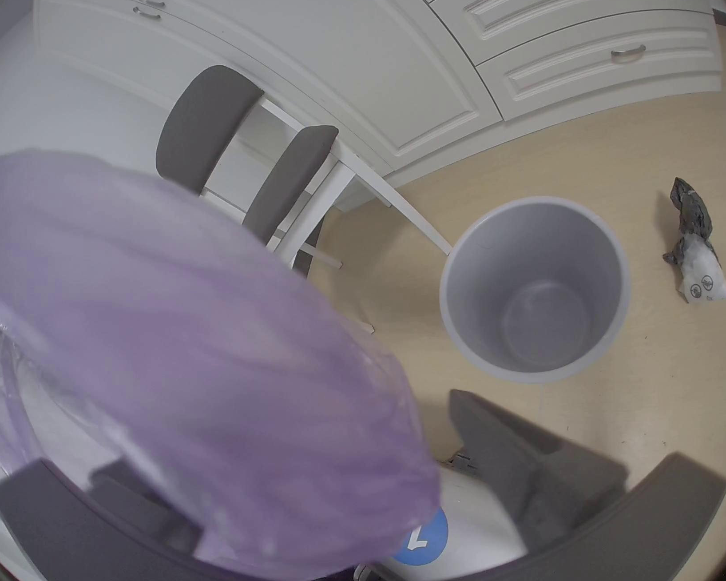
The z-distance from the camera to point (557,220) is 243 millimetres.
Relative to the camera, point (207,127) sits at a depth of 476 millimetres.
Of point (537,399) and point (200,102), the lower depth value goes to point (537,399).
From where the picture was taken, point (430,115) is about 538 millimetres away.
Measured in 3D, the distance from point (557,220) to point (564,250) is 68 millimetres.
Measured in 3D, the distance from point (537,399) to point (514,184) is 516 millimetres.
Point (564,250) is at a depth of 279 millimetres.
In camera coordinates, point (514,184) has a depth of 514 millimetres.
